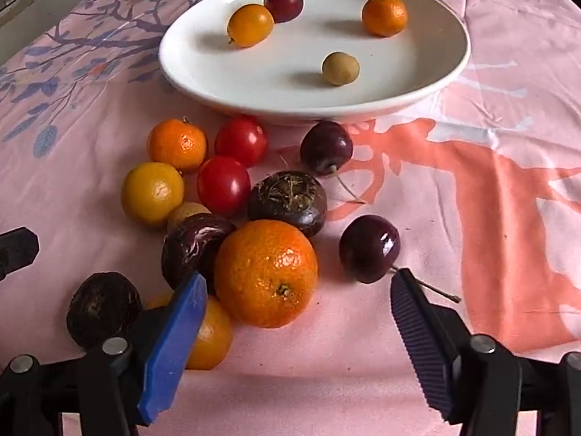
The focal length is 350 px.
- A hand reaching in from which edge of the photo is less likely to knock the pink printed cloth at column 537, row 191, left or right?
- left
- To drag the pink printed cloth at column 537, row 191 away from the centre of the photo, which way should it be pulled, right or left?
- right
